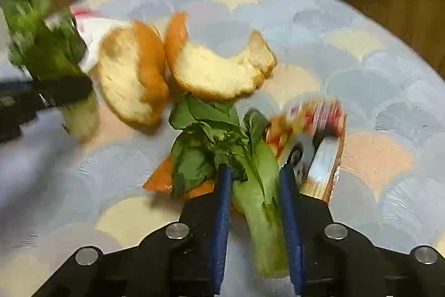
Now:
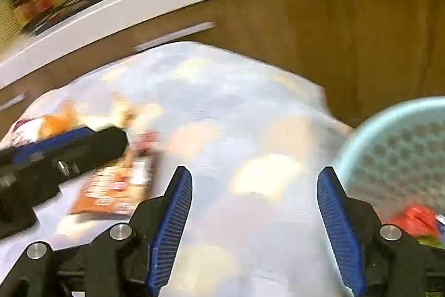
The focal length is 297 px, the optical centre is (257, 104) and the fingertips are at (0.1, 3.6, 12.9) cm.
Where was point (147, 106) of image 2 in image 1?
[289, 68]
